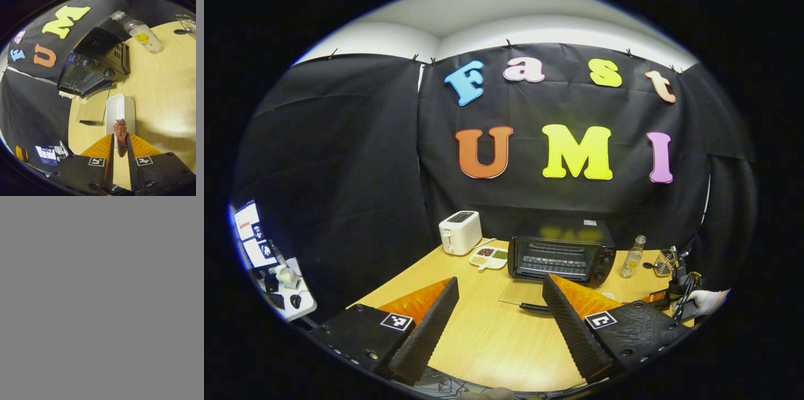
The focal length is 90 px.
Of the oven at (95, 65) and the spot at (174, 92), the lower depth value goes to the spot at (174, 92).
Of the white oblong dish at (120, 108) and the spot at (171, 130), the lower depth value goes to the spot at (171, 130).
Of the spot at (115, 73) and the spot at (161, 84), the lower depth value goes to the spot at (161, 84).
